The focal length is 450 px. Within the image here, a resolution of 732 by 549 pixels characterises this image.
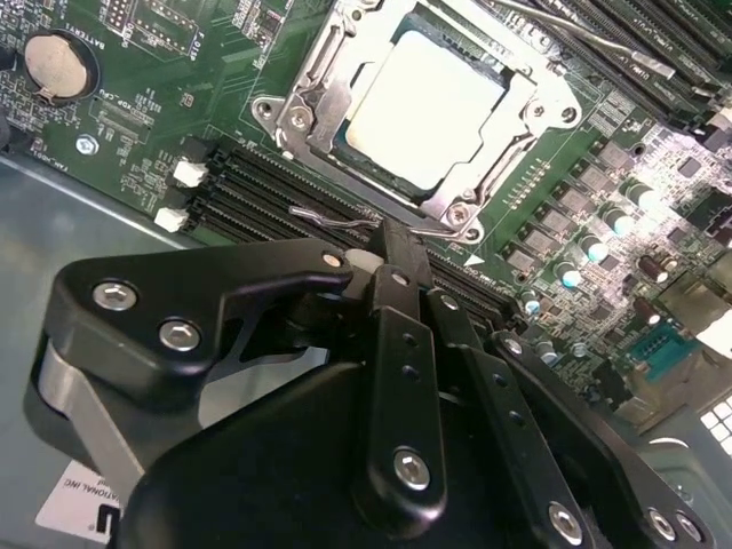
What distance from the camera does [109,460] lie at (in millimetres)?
66

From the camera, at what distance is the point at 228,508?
0.178ft

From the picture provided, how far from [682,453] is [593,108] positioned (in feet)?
0.47

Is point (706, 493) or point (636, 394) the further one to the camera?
point (636, 394)

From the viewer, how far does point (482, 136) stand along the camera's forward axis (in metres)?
0.16

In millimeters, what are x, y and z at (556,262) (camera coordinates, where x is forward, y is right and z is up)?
(196, 84, 4)

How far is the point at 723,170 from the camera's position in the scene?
175 mm

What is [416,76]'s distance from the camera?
5.96 inches

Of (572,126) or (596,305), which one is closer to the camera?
(572,126)

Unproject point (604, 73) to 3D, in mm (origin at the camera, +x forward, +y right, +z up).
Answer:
(156, 84, 69)

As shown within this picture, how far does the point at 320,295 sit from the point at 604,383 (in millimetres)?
178

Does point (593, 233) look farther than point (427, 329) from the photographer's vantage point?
Yes

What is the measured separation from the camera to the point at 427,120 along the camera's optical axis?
15.9 centimetres

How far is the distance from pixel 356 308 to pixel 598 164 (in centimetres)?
12.1

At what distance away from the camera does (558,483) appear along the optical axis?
73 millimetres

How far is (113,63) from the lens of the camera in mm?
158

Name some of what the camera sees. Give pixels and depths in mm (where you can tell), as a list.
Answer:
- green motherboard [172,114]: 167 mm
- cpu [426,101]: 155 mm
- thin wire lever [305,213]

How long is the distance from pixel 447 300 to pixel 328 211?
7.4 centimetres
